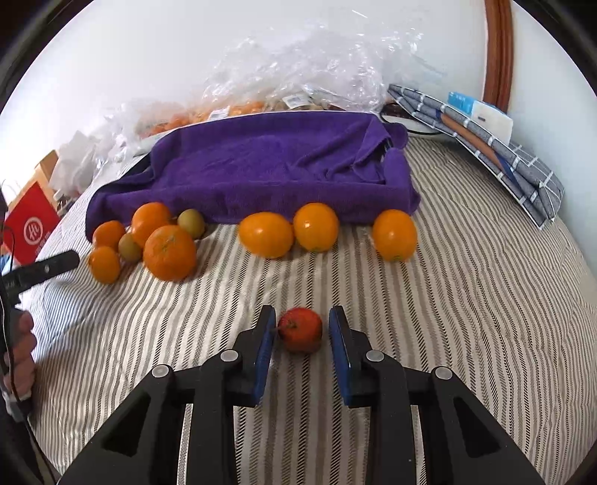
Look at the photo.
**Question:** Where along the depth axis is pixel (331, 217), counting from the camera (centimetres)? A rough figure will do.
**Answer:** ~15 centimetres.

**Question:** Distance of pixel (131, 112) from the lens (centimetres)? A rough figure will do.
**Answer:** ~28 centimetres.

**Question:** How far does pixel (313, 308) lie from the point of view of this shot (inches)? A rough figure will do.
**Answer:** ~5 inches.

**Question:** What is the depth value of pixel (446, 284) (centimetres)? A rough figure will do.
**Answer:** ~13 centimetres.

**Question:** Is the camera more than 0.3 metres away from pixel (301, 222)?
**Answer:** No.

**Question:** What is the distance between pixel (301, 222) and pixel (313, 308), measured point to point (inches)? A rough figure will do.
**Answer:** ~2 inches.

